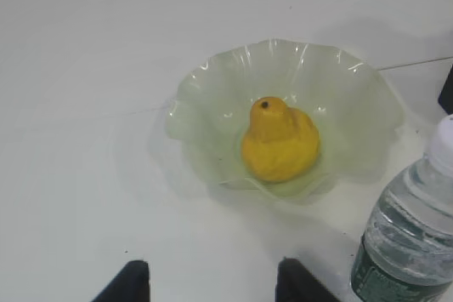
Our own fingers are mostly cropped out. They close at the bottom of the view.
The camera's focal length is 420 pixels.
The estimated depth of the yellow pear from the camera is 14 inches.
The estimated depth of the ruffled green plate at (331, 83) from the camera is 18 inches.
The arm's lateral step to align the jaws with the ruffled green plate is 5 inches right.
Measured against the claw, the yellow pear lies right.
